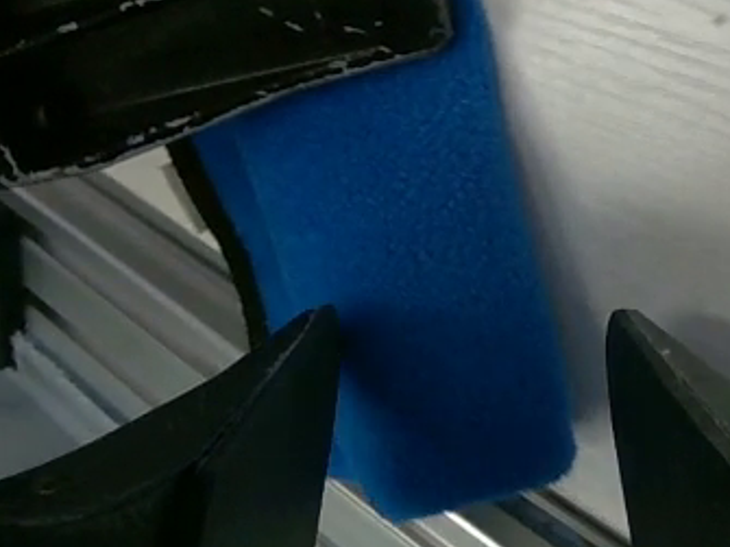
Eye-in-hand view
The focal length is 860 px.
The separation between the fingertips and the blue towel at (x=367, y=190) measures 3.3 cm.
